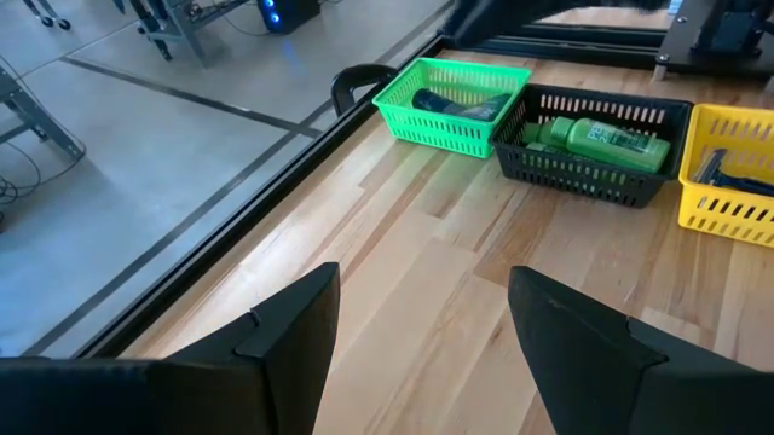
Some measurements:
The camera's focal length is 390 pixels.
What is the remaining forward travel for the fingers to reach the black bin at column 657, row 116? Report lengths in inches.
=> Close to 11.4 inches.
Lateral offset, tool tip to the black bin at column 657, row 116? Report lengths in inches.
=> Roughly 9.7 inches to the right for the black bin at column 657, row 116.
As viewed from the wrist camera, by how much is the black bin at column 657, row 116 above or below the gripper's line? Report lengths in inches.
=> Target offset 0.9 inches up.
